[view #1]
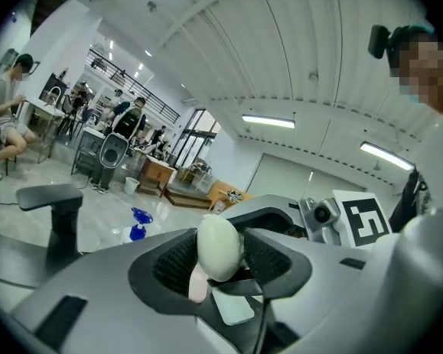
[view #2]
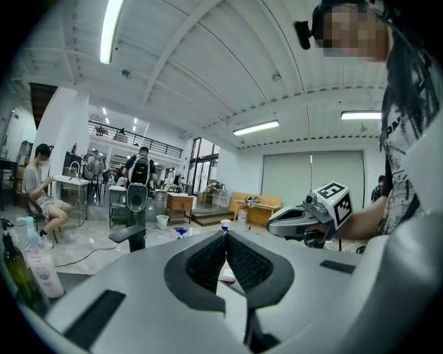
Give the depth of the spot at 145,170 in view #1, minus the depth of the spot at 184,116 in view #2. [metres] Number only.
-0.55
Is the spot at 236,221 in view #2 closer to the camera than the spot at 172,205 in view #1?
no
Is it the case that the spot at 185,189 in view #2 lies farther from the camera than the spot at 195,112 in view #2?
yes
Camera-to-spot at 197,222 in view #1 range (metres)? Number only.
2.41
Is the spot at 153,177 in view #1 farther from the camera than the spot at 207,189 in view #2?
no
